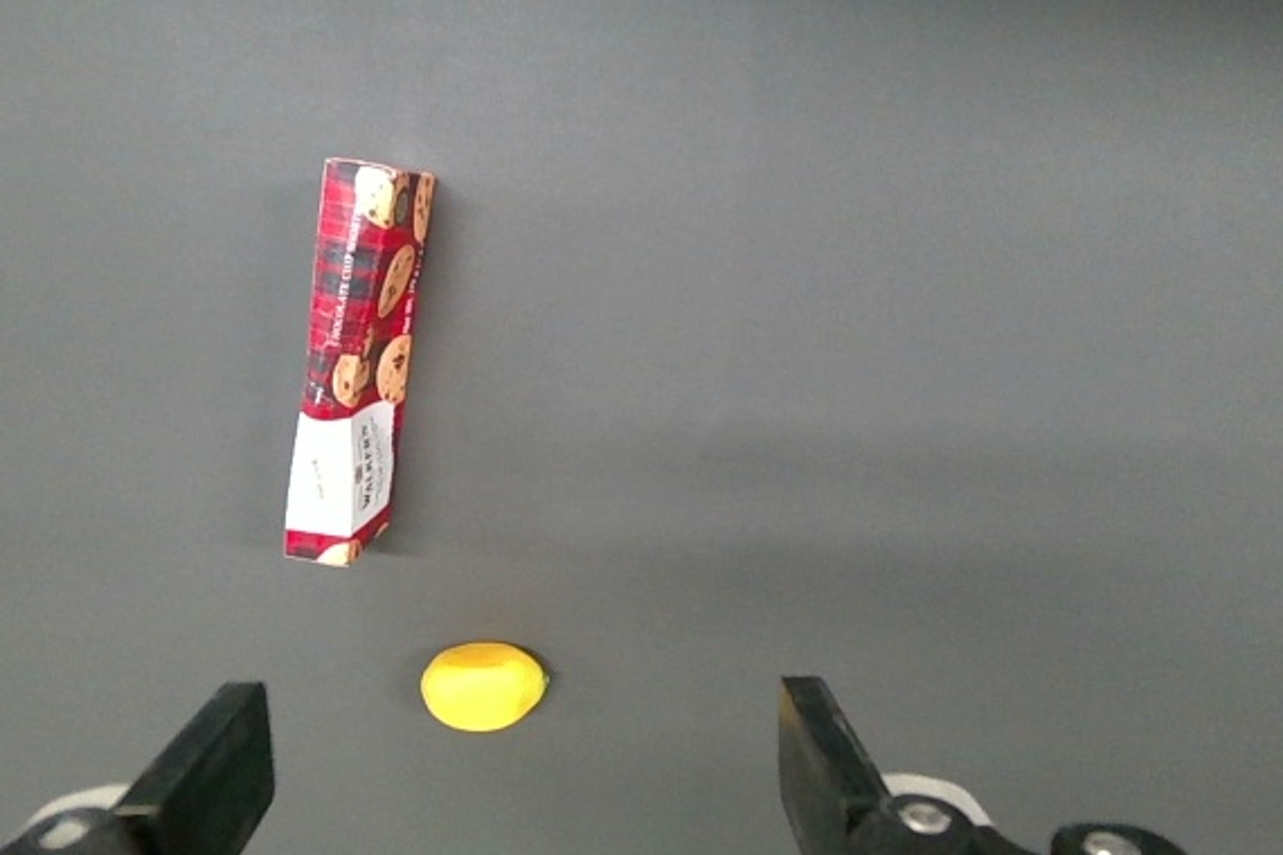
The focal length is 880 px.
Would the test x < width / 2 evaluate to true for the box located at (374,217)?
yes

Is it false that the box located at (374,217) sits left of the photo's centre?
no

